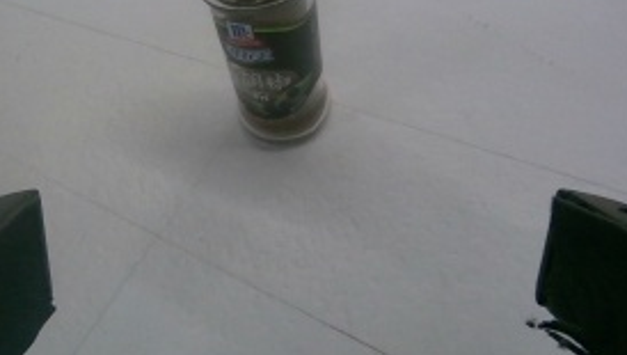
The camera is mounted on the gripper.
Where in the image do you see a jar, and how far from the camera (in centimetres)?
(266, 40), 16.8 cm
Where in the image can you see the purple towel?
This photo doesn't show any purple towel.
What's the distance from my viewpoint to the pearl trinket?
I can't see the pearl trinket here.
